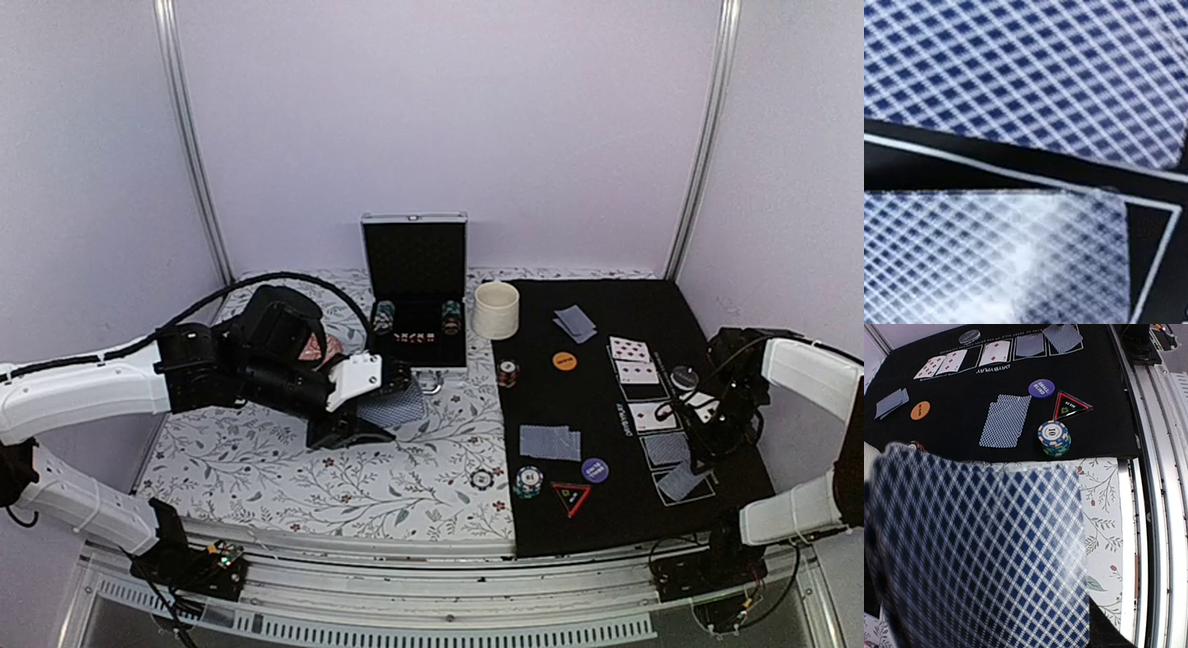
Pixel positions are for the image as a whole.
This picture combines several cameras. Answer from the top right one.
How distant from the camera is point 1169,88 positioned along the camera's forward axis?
101 millimetres

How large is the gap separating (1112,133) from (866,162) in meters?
0.054

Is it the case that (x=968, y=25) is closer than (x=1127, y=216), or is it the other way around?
(x=968, y=25)

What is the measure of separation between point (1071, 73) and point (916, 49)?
31mm

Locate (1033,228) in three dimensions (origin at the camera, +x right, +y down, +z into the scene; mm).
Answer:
(2, 15, 113)

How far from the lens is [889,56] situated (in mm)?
98

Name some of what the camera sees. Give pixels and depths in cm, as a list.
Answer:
- face-down card (956,310): 11.8 cm

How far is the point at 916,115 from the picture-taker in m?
0.105

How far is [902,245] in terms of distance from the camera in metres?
0.116

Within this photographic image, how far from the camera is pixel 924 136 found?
10.8 centimetres

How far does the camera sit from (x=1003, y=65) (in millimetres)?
99

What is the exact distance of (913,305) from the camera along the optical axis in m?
0.120

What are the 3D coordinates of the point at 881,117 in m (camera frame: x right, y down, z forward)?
(-0.030, -0.009, 0.105)

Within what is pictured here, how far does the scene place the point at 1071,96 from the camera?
0.334ft

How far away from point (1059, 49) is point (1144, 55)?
17mm

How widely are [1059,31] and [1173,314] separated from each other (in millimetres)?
79
